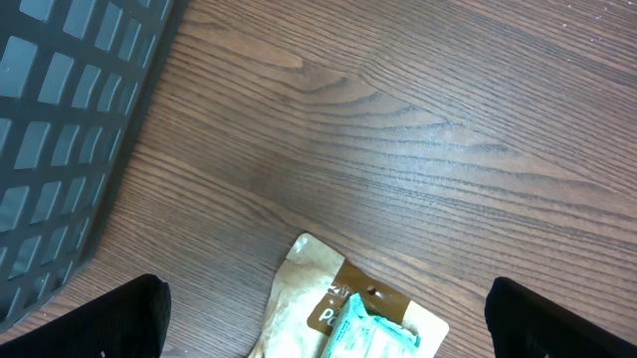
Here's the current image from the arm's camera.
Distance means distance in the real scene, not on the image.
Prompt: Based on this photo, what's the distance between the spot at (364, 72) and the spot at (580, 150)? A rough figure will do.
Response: 192 mm

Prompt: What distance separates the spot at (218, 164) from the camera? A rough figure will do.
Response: 277 mm

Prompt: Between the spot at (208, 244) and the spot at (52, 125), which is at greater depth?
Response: the spot at (208, 244)

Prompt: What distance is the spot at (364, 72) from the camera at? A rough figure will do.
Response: 268 mm

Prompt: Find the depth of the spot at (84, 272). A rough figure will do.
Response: 290 mm

